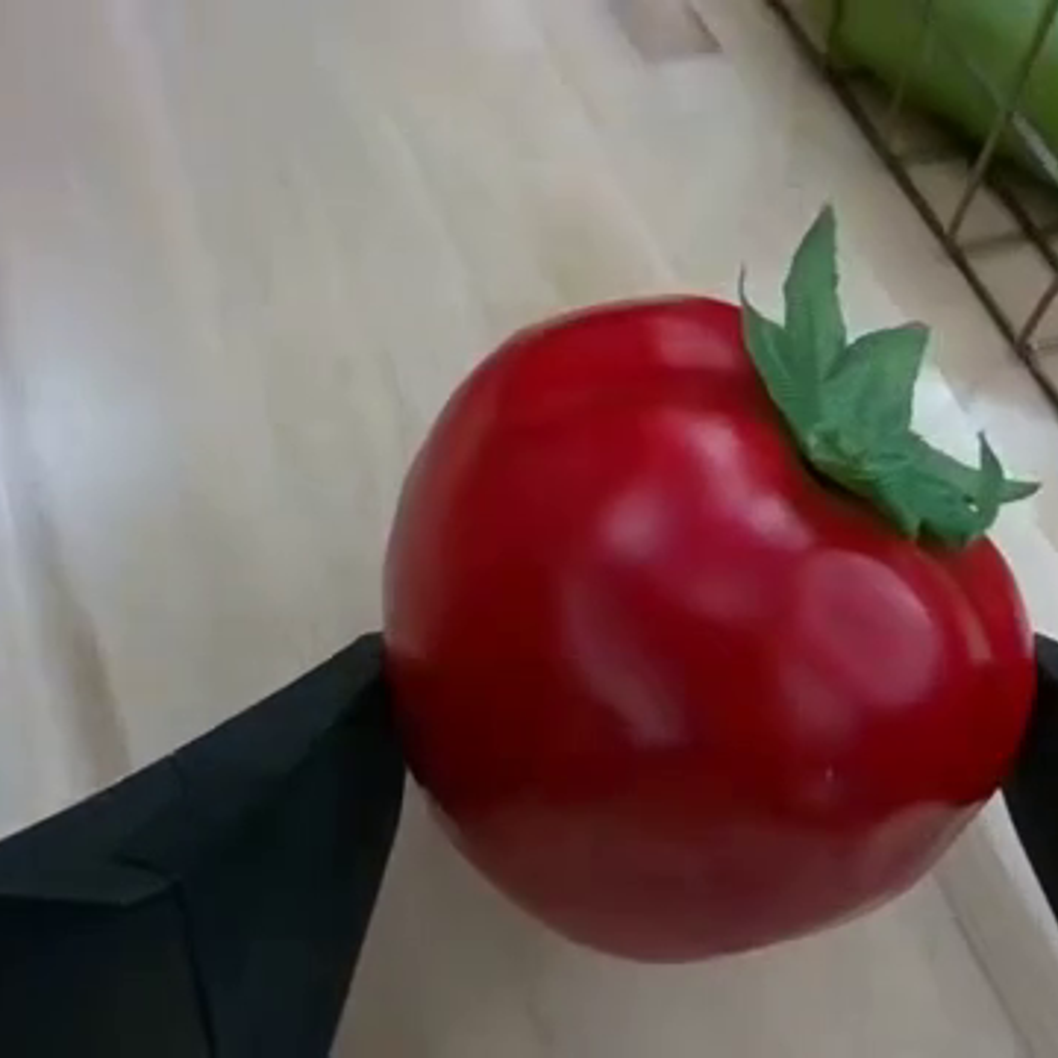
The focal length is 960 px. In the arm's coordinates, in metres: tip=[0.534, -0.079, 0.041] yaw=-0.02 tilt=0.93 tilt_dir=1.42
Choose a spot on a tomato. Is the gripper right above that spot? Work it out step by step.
Tomato: pixel (712, 674)
Where the gripper would land: (723, 684)
Offset right in the image ≈ -0.010 m
Offset up in the image ≈ -0.012 m
Image right, in the arm's axes = (cos(yaw), sin(yaw)) = (cos(-0.02), sin(-0.02)) = (1.000, -0.020)
Image up, in the arm's axes = (-sin(yaw), cos(yaw)) = (0.020, 1.000)
Move = offset right × image right + offset up × image up = -0.010 × (1.000, -0.020) + (-0.012) × (0.020, 1.000) = (-0.010, -0.012) m
Target = tip + move = (0.534, -0.079) + (-0.010, -0.012) = (0.524, -0.091) m
Distance to move = √((-0.010)² + (-0.012)²) = 0.016 m
Lined up (within 0.02 m)? 0.016 < 0.02, so yes
